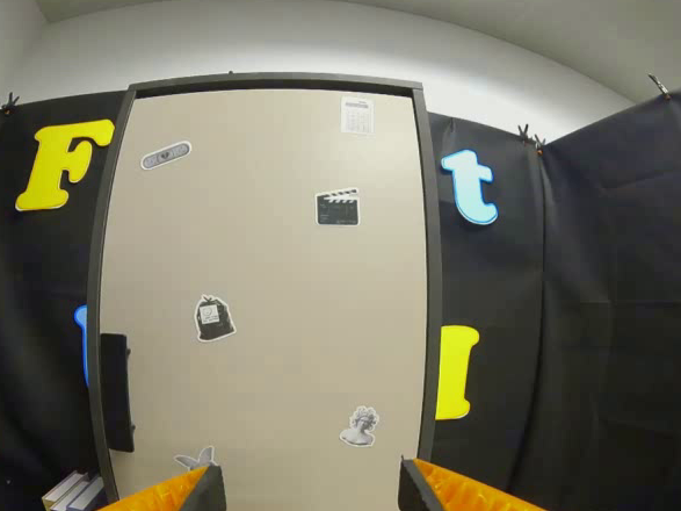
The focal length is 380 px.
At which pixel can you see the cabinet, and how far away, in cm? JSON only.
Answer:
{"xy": [263, 337], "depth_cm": 33.4}

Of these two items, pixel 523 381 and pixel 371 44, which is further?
pixel 371 44

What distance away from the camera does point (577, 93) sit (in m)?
1.37

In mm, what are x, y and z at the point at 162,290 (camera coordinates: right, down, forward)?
(-171, 36, 328)

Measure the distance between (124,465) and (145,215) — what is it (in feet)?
1.01

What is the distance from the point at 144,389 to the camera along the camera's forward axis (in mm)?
306

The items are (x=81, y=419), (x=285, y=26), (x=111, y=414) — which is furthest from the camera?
(x=285, y=26)

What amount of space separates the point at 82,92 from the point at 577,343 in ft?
5.29

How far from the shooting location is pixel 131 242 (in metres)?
0.33

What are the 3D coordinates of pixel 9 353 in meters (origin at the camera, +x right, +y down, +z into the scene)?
(-0.810, 0.244, 0.611)

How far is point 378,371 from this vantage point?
344mm

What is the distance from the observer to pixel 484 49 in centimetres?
128.6

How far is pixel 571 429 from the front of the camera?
0.72m

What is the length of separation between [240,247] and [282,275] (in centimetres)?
5.1

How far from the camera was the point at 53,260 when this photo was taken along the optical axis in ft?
2.34

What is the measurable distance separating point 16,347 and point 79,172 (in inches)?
21.19

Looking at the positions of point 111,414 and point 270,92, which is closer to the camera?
point 111,414

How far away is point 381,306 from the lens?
358 mm
